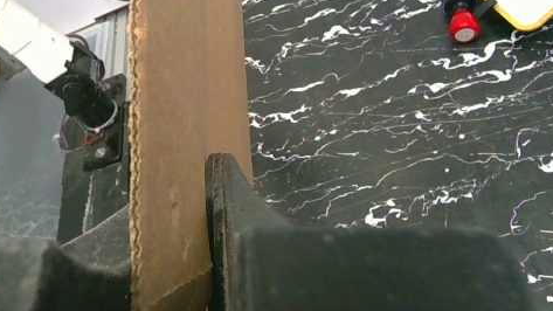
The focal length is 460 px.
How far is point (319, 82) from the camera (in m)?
0.669
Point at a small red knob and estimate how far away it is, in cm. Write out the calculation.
Position in the image: (465, 25)
Edge pixels: (464, 9), (464, 42)
Span in the image = 42 - 9 = 33 px
Real span ~ 4.3 cm
Distance = focal length * real span / span in the image = 460 * 4.3 / 33 = 59.9 cm
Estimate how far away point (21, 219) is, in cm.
73.7
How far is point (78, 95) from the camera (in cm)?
70.3
